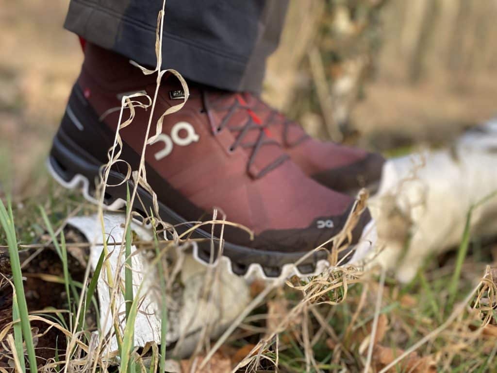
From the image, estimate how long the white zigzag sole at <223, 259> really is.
Somewhere around 0.269 meters.
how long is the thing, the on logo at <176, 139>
0.040 meters.
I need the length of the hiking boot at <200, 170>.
0.272 meters end to end.
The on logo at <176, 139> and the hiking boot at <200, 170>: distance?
About 0.034 meters, straight-line.
